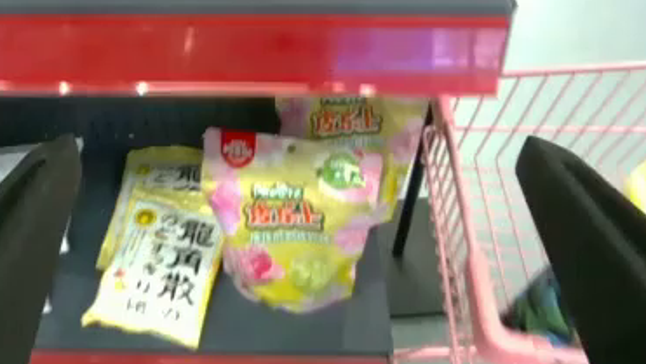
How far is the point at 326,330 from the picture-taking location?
0.622 m

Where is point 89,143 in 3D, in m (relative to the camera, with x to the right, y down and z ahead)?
(-0.319, -0.052, 0.746)

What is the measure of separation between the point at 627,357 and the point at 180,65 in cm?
25.0

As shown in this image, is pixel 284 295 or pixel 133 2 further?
pixel 284 295

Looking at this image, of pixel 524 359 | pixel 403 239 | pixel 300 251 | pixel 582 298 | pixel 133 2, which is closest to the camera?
pixel 582 298

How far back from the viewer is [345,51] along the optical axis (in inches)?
11.75

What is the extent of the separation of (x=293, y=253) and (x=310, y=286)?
0.049 m

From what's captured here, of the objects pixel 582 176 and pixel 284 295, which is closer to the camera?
pixel 582 176

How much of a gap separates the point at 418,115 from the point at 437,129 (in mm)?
56

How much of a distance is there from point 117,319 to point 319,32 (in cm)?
43.0

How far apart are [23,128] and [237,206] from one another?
1.197 feet

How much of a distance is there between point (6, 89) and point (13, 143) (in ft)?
1.691

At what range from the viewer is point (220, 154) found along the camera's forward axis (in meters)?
0.546

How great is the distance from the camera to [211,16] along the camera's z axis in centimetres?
28.8

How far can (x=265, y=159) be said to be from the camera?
54.3 cm

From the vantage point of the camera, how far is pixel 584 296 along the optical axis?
0.344 feet

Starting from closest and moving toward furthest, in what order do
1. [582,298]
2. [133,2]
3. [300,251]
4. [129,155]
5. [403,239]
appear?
[582,298]
[133,2]
[300,251]
[129,155]
[403,239]

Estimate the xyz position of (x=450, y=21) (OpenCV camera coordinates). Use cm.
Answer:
(6.3, -8.1, 29.8)

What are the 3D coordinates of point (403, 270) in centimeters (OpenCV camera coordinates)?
(15.8, 18.3, 120.4)

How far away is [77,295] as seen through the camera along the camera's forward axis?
24.37 inches

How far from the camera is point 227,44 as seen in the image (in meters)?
0.291

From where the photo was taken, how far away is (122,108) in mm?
706

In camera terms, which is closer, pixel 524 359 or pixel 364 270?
pixel 524 359
